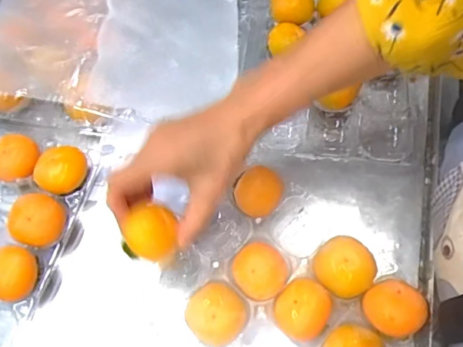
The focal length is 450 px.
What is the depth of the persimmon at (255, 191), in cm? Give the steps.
Opposite edges: (258, 165), (258, 217)
Actual size ≈ 5.1 cm
Size in the image = 217 - 165 = 52 px
Distance from the camera = focal length * actual size / size in the image = 450 * 5.1 / 52 = 44.1 cm
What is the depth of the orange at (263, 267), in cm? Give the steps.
Opposite edges: (240, 249), (279, 292)
Actual size ≈ 5.3 cm
Size in the image = sqrt((279 - 240)^2 + (292 - 249)^2) = 58 px
Distance from the camera = focal length * actual size / size in the image = 450 * 5.3 / 58 = 41.1 cm
